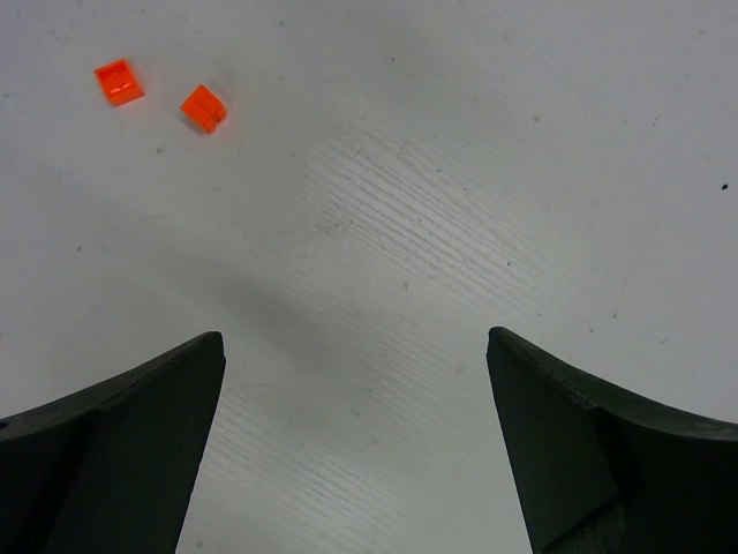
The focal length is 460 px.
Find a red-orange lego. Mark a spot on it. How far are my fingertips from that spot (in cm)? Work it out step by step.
Where the fingertips would meet: at (355, 339), depth ≈ 14.9 cm
Red-orange lego: at (117, 77), depth ≈ 22.0 cm
Forward = object depth − fingertip depth = 22.0 − 14.9 = 7.1 cm
Right of the fingertips ≈ -11.9 cm
Down from the fingertips ≈ -11.8 cm
Total distance = √(forward² + right² + down²) = √(7.1² + (-11.9)² + (-11.8)²) = 18.2 cm
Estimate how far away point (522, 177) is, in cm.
25.7
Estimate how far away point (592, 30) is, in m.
0.26
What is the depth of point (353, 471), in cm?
25.4
